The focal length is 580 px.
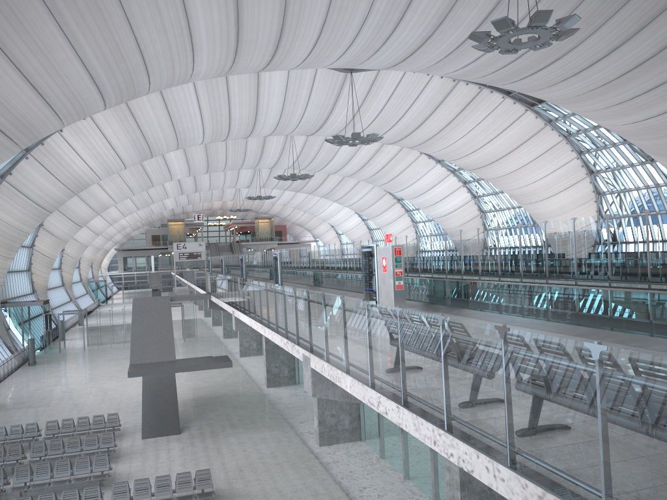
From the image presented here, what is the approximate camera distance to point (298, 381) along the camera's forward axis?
1178 inches

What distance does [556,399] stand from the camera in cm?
375

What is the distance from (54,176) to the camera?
38.6 m

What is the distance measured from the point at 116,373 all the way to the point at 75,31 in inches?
843

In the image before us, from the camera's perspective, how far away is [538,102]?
43.6 m

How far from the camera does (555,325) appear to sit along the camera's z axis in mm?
10757

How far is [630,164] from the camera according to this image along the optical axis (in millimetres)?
44818

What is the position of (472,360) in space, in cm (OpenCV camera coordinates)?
(114, 91, 474)

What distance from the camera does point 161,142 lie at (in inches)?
1653

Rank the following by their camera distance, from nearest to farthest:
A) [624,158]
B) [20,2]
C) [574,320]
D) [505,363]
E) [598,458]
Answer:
[598,458] → [505,363] → [574,320] → [20,2] → [624,158]

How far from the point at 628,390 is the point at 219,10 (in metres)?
23.2

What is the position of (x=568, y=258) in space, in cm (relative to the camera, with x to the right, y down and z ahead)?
(518, 18, 1270)

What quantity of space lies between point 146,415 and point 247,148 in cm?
4019

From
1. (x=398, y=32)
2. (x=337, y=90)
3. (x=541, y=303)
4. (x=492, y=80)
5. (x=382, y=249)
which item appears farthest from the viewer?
(x=337, y=90)

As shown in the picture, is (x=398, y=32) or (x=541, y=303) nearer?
(x=541, y=303)

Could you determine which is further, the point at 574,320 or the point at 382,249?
the point at 382,249

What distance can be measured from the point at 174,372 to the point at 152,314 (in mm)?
5634

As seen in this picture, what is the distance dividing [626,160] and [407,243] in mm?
31892

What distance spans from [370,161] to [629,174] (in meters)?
26.9

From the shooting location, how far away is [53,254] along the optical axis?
57742 mm

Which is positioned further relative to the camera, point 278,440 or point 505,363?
point 278,440

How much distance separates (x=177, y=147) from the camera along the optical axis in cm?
4475

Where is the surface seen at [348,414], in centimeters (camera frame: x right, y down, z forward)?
(52, 586, 2060)
